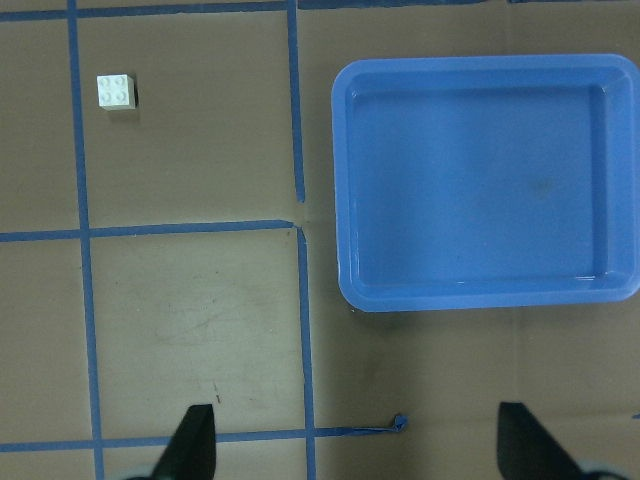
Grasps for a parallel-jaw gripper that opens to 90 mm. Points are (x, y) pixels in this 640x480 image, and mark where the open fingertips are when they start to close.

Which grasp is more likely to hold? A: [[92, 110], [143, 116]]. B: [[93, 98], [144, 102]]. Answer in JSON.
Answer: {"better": "B", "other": "slips"}

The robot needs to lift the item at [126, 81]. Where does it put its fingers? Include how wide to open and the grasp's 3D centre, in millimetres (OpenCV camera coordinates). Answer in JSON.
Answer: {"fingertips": [[93, 96], [143, 92]], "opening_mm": 54, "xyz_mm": [-227, -160, 509]}

